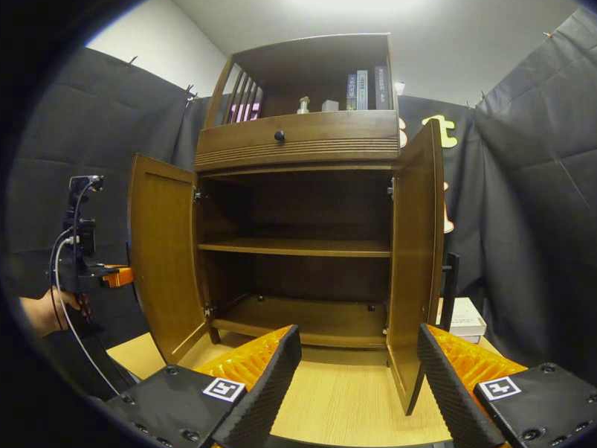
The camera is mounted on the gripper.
**Find the depth of the ribbed drawer at [298, 141].**
56.1 cm

**How far back from the lens is the pale wood tabletop at [343, 401]?**
40.2 cm

**Report the point-to-point distance between the ribbed drawer at [298, 141] and the surface at [213, 286].**
55.8 cm

**Tell which is farther away: the surface at [523, 152] or the surface at [369, 120].**
The surface at [523, 152]

